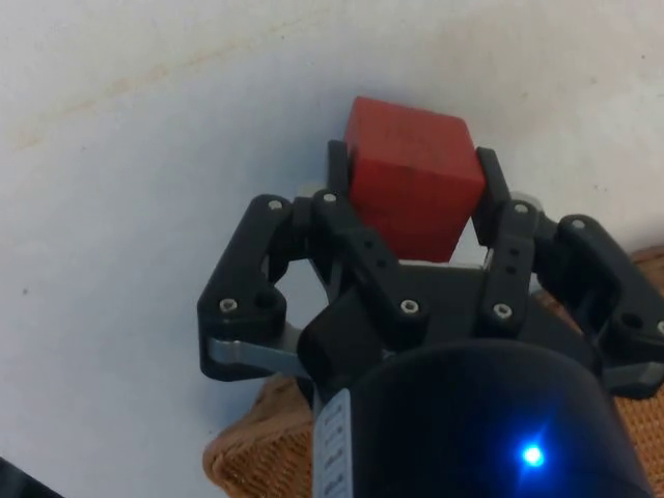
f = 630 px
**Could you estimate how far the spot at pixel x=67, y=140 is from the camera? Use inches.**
Around 12.8 in.

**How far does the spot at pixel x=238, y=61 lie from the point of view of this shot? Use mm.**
Roughly 295 mm.

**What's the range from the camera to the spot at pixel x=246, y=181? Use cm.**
It's 34.0 cm away.

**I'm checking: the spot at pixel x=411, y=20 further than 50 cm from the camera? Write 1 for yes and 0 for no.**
0

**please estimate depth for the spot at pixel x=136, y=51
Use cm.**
Its depth is about 29.3 cm.

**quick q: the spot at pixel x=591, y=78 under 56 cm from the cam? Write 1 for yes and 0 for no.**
1

